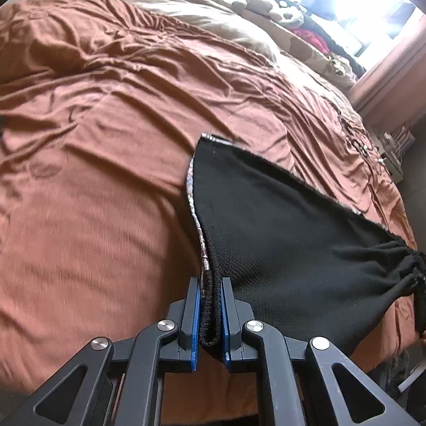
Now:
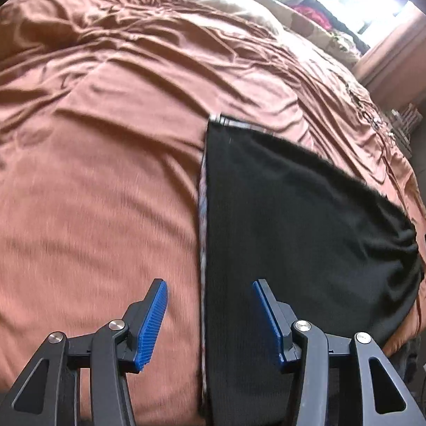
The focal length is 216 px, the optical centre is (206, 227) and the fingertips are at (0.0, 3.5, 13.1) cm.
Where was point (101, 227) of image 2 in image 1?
[108, 260]
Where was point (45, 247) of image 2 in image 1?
[60, 274]
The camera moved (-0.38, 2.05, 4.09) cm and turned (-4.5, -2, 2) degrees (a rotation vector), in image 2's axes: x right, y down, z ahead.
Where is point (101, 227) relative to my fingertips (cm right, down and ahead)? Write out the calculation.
Match in image 1: (108, 260)
Lens distortion: too large to triangulate
Depth by eye ≈ 16.1 cm
Right of the camera ≈ -8.5 cm
Down from the camera ≈ 0.0 cm
From the fingertips = (right, down, depth) − fingertips = (-8.5, 0.0, 16.1) − (0.0, 3.5, 13.1) = (-8.5, -3.5, 3.0) cm
Between the fingers? no
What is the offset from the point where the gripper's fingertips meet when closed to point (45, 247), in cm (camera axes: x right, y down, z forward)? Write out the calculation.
Match in image 1: (60, 274)
Lens distortion: too large to triangulate
Depth by eye ≈ 13.6 cm
Right of the camera ≈ -12.8 cm
Down from the camera ≈ 1.6 cm
From the fingertips = (right, down, depth) − fingertips = (-12.8, 1.6, 13.6) − (0.0, 3.5, 13.1) = (-12.8, -1.9, 0.5) cm
Between the fingers? no
